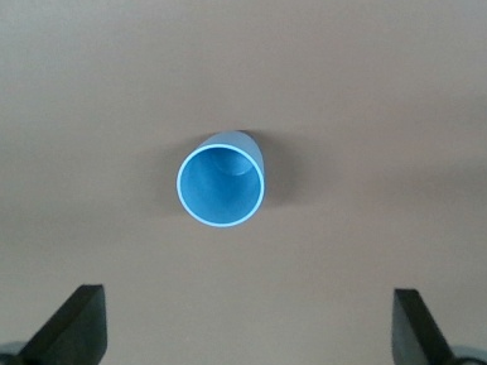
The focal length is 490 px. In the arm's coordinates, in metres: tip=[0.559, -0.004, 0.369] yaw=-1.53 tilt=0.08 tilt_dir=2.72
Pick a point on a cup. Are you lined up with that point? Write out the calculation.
Cup: pixel (222, 177)
Spot straight below the gripper: (284, 113)
Offset right in the image ≈ -0.066 m
Offset up in the image ≈ -0.066 m
Image right, in the arm's axes = (cos(yaw), sin(yaw)) = (cos(-1.53), sin(-1.53)) = (0.041, -0.999)
Image up, in the arm's axes = (-sin(yaw), cos(yaw)) = (0.999, 0.041)
Move = offset right × image right + offset up × image up = -0.066 × (0.041, -0.999) + (-0.066) × (0.999, 0.041) = (-0.069, 0.063) m
Goal = tip + move = (0.559, -0.004) + (-0.069, 0.063) = (0.490, 0.059) m
Length of the move = √((-0.069)² + 0.063²) = 0.093 m
Lined up (within 0.02 m)? 0.093 ≥ 0.02, so no
